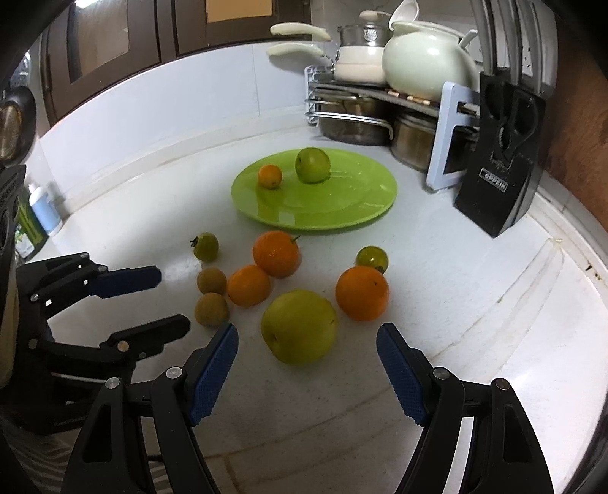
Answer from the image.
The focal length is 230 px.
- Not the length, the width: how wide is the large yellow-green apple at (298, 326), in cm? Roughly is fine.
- 5 centimetres.
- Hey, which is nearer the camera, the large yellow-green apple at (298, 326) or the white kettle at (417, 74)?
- The large yellow-green apple.
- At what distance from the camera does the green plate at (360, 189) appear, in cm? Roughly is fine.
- 30 centimetres.
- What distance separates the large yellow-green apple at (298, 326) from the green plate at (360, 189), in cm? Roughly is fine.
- 23 centimetres.
